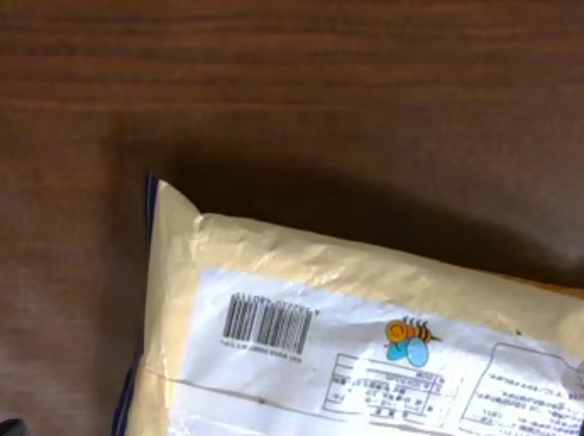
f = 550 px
the barcode at 268,321 tip-to-tip length: 2.5 cm
